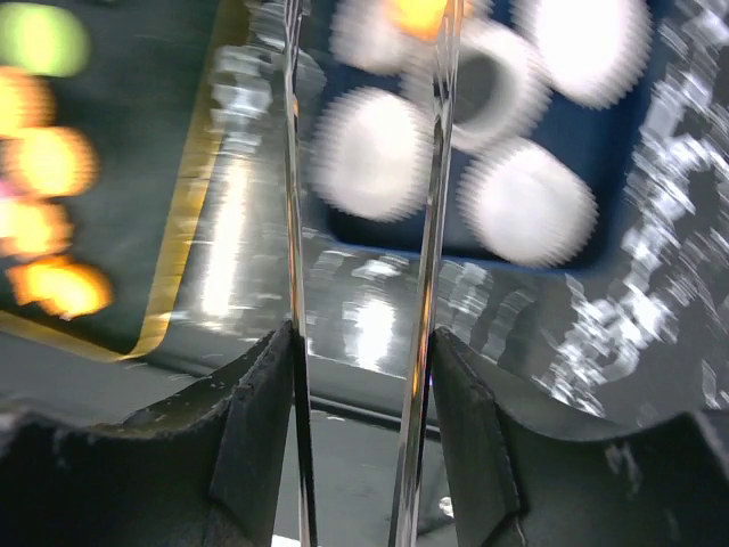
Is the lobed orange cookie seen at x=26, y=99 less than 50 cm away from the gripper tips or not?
yes

